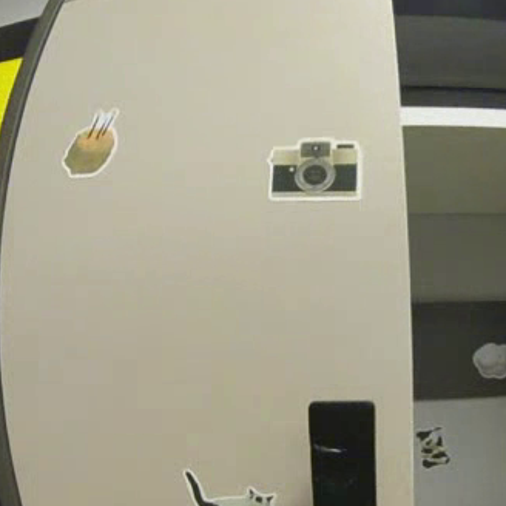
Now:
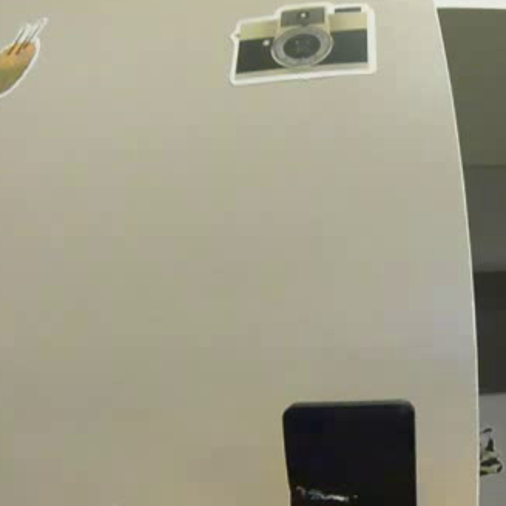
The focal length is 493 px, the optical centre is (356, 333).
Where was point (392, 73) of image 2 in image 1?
[371, 196]
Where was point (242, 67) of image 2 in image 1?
[276, 187]
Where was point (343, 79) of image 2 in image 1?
[340, 203]
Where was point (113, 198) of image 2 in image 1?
[189, 269]
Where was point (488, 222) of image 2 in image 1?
[443, 261]
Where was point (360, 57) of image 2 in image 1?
[351, 187]
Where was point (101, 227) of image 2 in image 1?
[180, 288]
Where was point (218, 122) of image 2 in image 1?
[258, 225]
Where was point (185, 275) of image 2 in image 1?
[240, 323]
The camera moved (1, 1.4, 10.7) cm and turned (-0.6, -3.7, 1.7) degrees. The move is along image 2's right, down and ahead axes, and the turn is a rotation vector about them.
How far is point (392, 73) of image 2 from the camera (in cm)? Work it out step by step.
Same point in image 1: (371, 196)
Lens distortion: too large to triangulate
Estimated depth ≈ 14.2 cm
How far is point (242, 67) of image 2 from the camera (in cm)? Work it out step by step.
Same point in image 1: (276, 187)
Lens distortion: too large to triangulate
Estimated depth ≈ 14.6 cm
